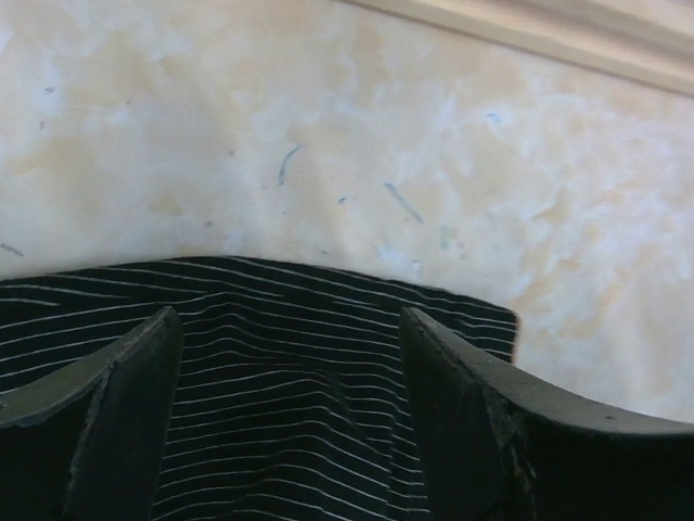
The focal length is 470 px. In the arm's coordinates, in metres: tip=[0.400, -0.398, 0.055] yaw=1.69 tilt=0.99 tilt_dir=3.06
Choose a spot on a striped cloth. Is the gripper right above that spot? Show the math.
Striped cloth: pixel (291, 447)
Where the gripper would land: (264, 318)
Error right in the image ≈ 0.011 m
Error up in the image ≈ -0.050 m
Image right, in the arm's axes = (cos(yaw), sin(yaw)) = (cos(1.69), sin(1.69)) = (-0.119, 0.993)
Image up, in the arm's axes = (-sin(yaw), cos(yaw)) = (-0.993, -0.119)
Move = error right * image right + error up * image up = 0.011 * (-0.119, 0.993) + (-0.050) * (-0.993, -0.119) = (0.048, 0.017) m
New position = tip + move = (0.400, -0.398) + (0.048, 0.017) = (0.448, -0.381) m
Distance to move = sqrt(0.048^2 + 0.017^2) = 0.051 m
Lined up (within 0.02 m)? 0.051 >= 0.02, so no
